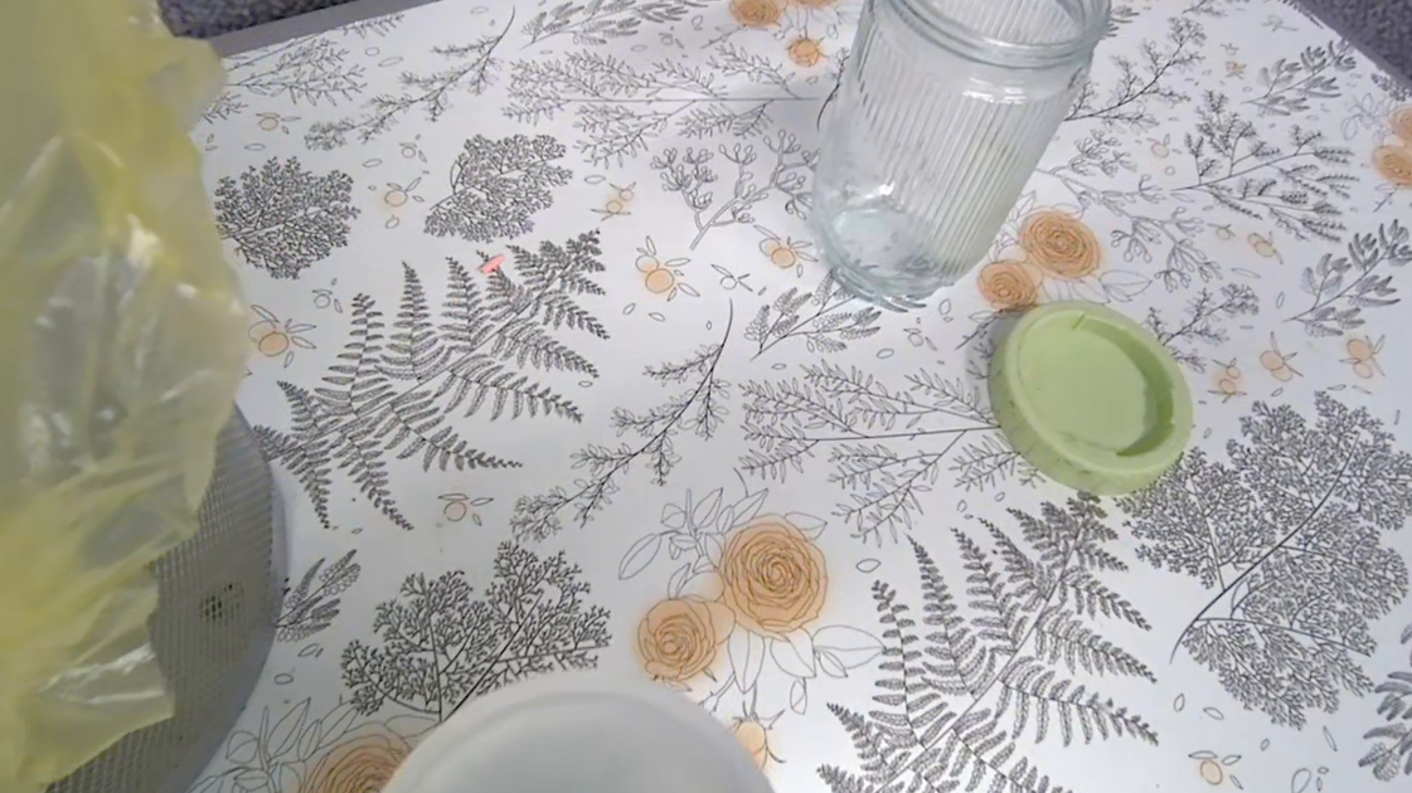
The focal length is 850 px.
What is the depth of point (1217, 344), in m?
0.39
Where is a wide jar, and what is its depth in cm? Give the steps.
Location: (990, 0)
Edges: (847, 64), (1046, 146)
Apparent size = √((1046 - 847)² + (146 - 64)²) = 215 px
Real size ≈ 7.4 cm
Depth = focal length · real size / apparent size = 850 · 7.4 / 215 = 29.3 cm
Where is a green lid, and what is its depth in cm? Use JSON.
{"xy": [1091, 388], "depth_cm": 35.9}
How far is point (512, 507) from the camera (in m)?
0.31
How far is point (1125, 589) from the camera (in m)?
0.32
